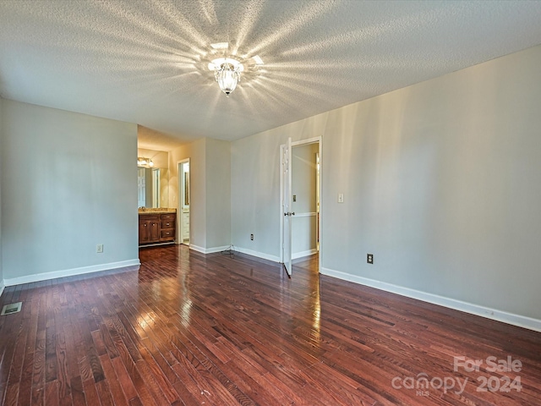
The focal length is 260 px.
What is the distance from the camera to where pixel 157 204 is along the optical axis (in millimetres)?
6637

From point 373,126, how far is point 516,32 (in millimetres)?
1417

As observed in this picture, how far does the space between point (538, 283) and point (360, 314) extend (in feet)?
4.83

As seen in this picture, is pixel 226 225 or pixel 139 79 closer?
pixel 139 79

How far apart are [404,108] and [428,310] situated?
218 centimetres

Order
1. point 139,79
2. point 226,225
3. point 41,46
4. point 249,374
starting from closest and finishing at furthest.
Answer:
point 249,374
point 41,46
point 139,79
point 226,225

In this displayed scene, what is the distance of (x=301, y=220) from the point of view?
4.86 metres

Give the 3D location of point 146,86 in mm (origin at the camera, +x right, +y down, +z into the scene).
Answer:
(-1373, -1289, 2830)

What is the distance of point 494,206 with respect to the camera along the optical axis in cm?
234

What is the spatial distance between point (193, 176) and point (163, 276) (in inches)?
97.7

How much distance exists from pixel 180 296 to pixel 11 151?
9.55 feet

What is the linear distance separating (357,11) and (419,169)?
1.77 meters

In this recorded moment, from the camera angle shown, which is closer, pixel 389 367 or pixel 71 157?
pixel 389 367

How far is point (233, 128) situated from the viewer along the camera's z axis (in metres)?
4.62

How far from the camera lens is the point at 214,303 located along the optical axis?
2754 mm

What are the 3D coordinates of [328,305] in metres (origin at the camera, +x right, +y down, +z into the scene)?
(0.61, 1.08, 2.70)

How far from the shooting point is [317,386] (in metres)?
1.54

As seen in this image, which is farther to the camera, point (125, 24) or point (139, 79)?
point (139, 79)

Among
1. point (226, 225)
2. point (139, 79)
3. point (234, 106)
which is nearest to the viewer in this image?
point (139, 79)

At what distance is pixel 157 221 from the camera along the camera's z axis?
604 centimetres

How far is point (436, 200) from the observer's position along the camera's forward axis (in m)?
2.68

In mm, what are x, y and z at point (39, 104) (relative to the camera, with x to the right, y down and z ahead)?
(-3107, -1323, 3430)

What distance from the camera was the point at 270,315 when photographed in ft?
8.09
